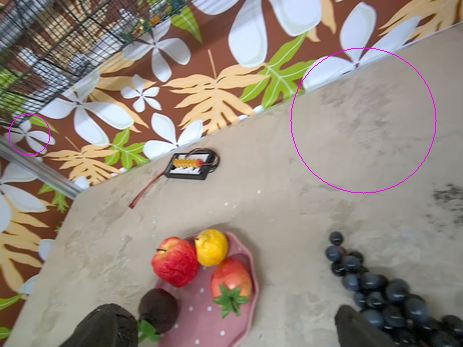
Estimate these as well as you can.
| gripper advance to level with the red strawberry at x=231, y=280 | 0.152 m. |
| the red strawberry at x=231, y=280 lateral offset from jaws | 0.009 m right. |
